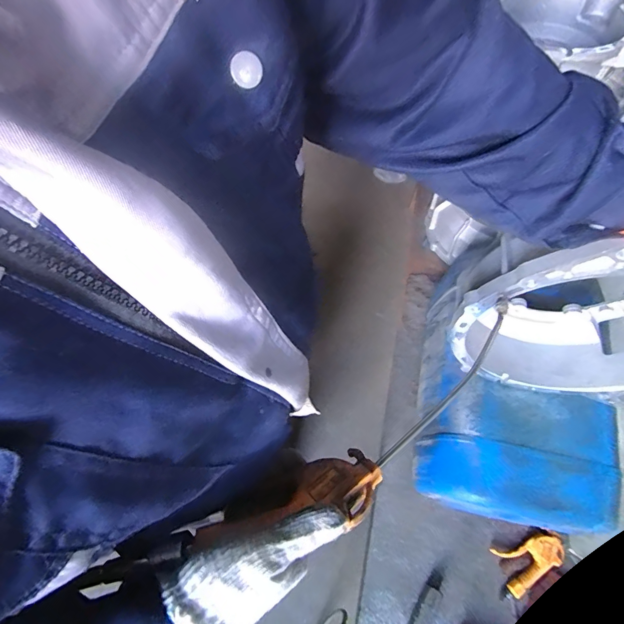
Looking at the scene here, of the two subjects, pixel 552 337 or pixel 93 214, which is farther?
pixel 552 337

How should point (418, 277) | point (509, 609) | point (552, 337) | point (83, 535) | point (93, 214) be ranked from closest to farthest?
point (93, 214), point (83, 535), point (552, 337), point (509, 609), point (418, 277)

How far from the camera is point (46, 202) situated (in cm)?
12.7

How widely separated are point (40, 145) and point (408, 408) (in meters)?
0.82

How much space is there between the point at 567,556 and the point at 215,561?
80.6 cm

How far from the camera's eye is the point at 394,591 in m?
0.73

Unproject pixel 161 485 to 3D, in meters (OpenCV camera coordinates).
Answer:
(-0.074, 0.085, 0.191)

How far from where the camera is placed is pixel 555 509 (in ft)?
1.86

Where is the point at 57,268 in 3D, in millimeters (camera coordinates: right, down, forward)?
(-93, -16, 143)

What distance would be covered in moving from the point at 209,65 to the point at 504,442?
62.9cm

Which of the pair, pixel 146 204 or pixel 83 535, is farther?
pixel 83 535

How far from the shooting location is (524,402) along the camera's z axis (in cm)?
63.0

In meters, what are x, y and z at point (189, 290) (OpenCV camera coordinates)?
(-0.050, -0.009, 0.161)

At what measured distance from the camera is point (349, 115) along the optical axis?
0.27 meters

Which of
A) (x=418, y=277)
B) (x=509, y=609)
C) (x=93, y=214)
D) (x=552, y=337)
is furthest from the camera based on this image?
(x=418, y=277)

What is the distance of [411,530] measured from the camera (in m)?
0.78

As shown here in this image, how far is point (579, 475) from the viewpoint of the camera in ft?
1.92

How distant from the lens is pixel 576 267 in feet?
1.26

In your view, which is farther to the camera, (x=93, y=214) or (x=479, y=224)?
(x=479, y=224)

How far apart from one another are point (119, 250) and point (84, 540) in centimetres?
12.8

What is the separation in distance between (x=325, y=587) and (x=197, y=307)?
1.19 meters

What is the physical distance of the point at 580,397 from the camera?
631mm

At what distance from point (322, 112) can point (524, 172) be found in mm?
158
